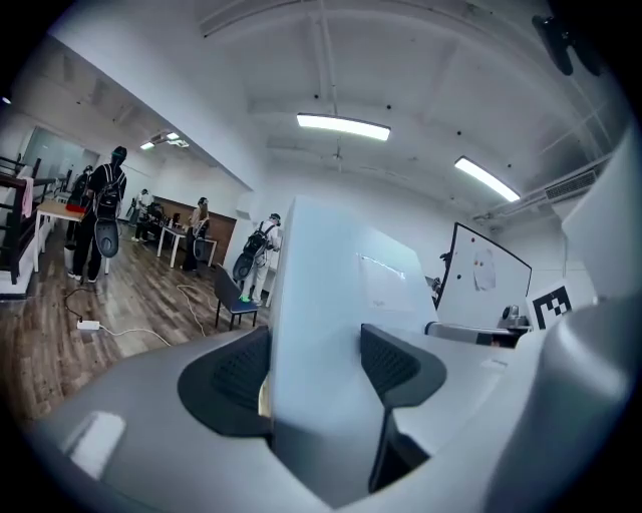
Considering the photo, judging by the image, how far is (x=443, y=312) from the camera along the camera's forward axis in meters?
0.848

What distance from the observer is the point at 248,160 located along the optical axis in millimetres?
2684

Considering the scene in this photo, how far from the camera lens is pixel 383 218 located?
2984 millimetres

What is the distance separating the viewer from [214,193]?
3.732 m

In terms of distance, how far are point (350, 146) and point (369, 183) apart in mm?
896

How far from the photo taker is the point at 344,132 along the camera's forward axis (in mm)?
2273

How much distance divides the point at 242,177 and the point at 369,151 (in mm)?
2599

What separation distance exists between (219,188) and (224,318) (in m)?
3.680

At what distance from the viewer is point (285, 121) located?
2.329 meters

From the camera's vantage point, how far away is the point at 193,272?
9.448ft

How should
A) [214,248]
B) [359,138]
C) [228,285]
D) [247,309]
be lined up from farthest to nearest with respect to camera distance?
[214,248] > [359,138] > [247,309] > [228,285]

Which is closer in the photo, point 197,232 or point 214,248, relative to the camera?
point 197,232

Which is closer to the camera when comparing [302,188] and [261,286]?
[261,286]

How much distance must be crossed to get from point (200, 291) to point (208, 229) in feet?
4.738

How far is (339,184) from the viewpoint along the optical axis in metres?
3.152

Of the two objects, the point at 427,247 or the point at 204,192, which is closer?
the point at 427,247

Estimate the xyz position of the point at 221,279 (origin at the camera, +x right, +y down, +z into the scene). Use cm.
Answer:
(-97.4, 26.2, 137.7)

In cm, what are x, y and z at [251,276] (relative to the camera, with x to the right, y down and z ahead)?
(-117.0, 40.5, 254.8)

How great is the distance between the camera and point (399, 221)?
293.0cm

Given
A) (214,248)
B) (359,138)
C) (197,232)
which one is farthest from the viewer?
(214,248)

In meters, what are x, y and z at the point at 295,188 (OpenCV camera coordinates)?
(-0.496, -1.486, 3.293)

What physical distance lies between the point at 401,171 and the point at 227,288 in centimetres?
353.0

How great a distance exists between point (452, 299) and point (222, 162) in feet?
11.387
